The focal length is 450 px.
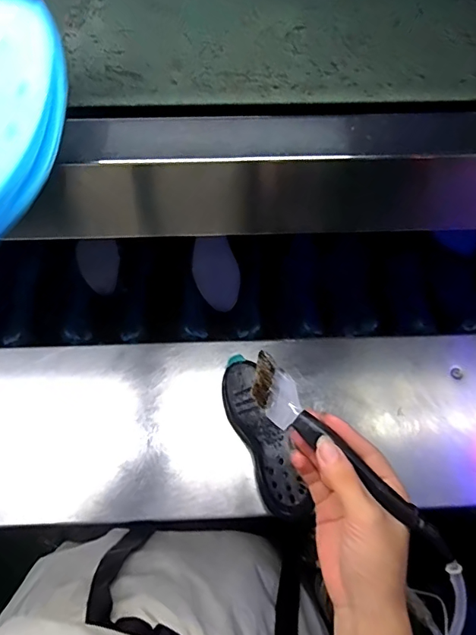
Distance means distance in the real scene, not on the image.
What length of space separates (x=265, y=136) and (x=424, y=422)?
0.518m

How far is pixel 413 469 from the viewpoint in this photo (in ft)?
2.140

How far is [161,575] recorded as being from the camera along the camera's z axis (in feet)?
1.455

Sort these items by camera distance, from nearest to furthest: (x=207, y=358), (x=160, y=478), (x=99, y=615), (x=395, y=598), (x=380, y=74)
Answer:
(x=395, y=598), (x=380, y=74), (x=99, y=615), (x=160, y=478), (x=207, y=358)

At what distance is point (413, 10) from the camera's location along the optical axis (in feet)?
1.241

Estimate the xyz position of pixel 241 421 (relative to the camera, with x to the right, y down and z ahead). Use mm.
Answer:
(4, 140, 633)

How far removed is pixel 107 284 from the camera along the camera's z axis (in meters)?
0.745

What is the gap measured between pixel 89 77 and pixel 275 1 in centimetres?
17.9

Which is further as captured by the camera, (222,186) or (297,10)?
(222,186)

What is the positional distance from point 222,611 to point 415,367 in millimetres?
430

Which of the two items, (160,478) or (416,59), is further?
(160,478)

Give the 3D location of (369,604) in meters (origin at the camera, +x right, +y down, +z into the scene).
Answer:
(0.081, 0.176, 0.295)

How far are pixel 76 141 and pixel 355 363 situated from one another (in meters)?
0.525

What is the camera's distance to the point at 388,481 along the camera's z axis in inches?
12.87

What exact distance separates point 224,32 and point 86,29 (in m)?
0.115

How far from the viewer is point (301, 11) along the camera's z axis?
37.0 cm

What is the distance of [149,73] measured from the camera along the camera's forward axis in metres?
0.335

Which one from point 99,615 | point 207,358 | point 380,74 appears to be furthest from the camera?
point 207,358

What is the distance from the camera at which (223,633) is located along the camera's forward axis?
390 millimetres

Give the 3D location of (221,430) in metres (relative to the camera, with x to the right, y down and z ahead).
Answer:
(-0.034, 0.223, 0.926)

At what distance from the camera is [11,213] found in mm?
250

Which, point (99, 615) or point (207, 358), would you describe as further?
point (207, 358)

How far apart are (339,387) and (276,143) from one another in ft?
1.480
